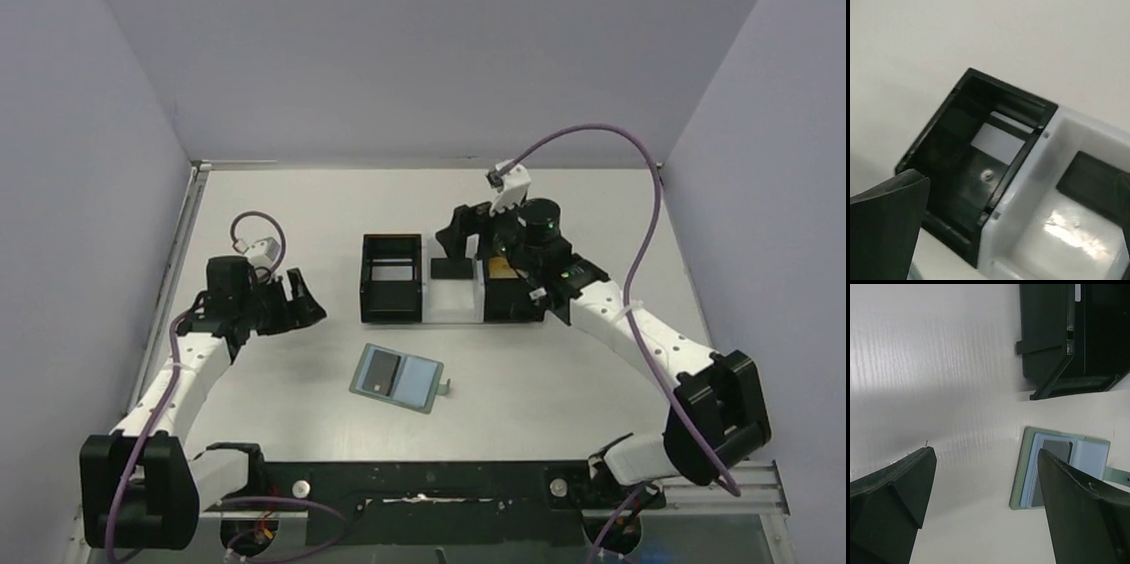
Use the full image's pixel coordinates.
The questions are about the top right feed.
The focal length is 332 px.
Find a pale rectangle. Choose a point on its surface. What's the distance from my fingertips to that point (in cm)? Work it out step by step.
Where the fingertips would meet: pixel (1021, 181), depth: about 14.9 cm
Pale rectangle: pixel (995, 140), depth: about 40.9 cm
Forward = object depth - fingertip depth = 40.9 - 14.9 = 26.0 cm
Right of the fingertips: about -3.7 cm
Down from the fingertips: about -1.8 cm
Straight-line distance = sqrt(forward^2 + right^2 + down^2) = sqrt(26.0^2 + (-3.7)^2 + (-1.8)^2) = 26.3 cm
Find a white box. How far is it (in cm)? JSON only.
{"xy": [1011, 191], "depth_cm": 30.0}
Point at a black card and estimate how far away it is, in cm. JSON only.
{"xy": [1089, 181], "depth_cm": 36.2}
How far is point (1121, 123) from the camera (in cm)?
39.1
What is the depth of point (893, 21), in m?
0.548
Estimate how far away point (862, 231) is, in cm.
9.1
